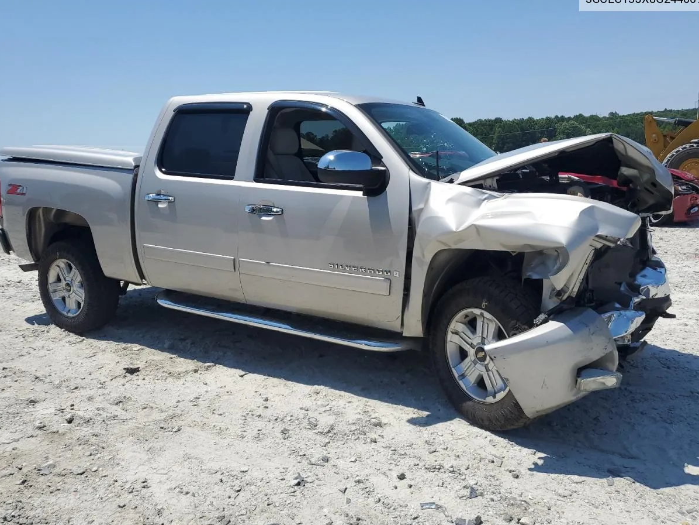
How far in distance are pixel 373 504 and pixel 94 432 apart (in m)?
1.82

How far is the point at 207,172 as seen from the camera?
463cm

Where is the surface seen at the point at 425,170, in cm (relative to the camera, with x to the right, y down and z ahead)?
(49, -59, 390)

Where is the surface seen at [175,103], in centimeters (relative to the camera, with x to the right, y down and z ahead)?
(-145, -132, 501)

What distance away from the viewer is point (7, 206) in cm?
560

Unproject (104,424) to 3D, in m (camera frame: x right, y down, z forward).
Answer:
(-1.53, 1.01, 3.76)

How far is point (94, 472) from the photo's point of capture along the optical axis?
3197 mm

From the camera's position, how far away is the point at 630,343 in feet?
12.6

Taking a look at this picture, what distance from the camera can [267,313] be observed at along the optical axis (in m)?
4.73

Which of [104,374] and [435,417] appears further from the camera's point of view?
[104,374]

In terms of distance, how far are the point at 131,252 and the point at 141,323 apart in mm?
1077

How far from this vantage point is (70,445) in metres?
3.48

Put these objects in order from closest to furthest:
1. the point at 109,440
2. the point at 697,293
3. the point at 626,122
the point at 109,440, the point at 697,293, the point at 626,122

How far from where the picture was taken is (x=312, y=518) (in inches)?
110

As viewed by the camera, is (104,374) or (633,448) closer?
(633,448)

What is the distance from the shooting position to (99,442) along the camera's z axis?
11.6 feet

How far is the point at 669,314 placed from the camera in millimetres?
4255

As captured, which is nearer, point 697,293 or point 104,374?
point 104,374

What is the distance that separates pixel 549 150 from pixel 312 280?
5.62ft

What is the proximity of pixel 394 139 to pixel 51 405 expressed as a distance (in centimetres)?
290

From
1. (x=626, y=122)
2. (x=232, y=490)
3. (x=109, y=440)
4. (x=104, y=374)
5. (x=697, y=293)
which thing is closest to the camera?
(x=232, y=490)

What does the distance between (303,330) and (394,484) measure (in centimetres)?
146

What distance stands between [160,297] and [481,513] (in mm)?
3308
